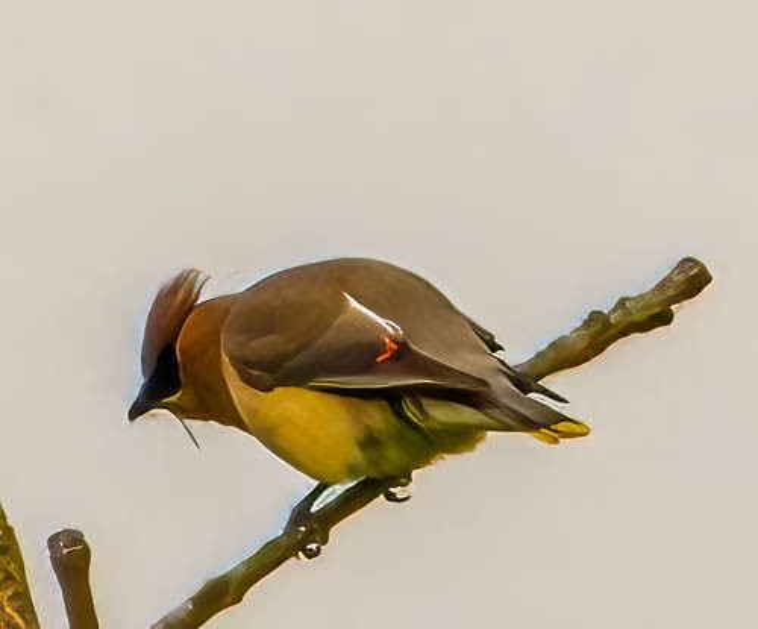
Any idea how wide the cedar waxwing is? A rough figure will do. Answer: 7 cm
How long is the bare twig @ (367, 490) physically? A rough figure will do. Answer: 21 cm
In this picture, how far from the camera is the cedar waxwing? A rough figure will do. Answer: 66 cm
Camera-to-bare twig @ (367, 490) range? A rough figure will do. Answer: 70 cm
